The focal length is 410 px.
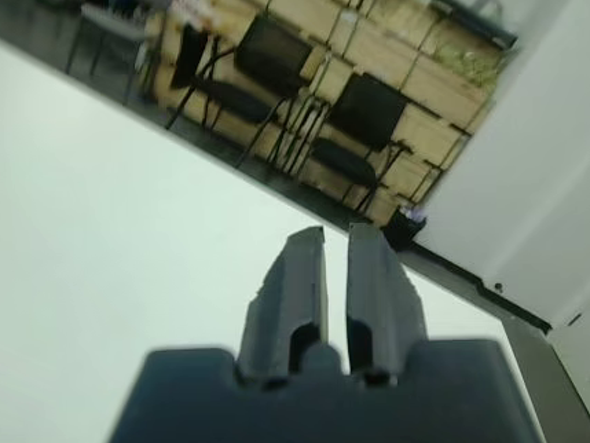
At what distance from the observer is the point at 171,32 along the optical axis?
2559 millimetres

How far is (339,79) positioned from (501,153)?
1105 mm

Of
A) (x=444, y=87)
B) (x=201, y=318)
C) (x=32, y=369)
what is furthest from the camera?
(x=444, y=87)

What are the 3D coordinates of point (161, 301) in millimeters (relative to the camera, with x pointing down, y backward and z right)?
(73, -379, -120)

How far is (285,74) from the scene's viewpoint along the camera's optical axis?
8.097 feet

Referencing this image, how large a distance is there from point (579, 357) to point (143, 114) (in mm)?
2941

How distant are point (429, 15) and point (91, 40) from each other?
2.368 m

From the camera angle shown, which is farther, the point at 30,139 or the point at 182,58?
the point at 182,58

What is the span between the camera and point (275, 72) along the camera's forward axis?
247.3cm

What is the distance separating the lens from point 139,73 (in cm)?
279.1

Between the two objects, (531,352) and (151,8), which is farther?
(151,8)

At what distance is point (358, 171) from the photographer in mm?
2234

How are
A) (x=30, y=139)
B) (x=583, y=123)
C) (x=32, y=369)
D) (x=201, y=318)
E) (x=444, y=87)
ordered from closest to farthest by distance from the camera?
1. (x=32, y=369)
2. (x=201, y=318)
3. (x=30, y=139)
4. (x=583, y=123)
5. (x=444, y=87)

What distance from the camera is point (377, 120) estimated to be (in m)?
2.411

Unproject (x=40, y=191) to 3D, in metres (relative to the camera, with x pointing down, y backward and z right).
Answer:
(-0.028, -0.437, -0.253)

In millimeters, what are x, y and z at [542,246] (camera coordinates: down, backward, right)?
(154, -2387, 1529)

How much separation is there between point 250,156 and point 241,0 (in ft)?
3.309

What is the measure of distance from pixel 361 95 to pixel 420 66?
1.354 ft

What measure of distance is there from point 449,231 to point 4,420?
2.605 metres

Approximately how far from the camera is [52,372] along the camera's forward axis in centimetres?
28.3

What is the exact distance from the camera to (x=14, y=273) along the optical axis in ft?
1.110

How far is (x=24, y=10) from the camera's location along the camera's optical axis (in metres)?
3.114

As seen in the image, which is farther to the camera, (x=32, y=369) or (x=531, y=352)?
(x=531, y=352)
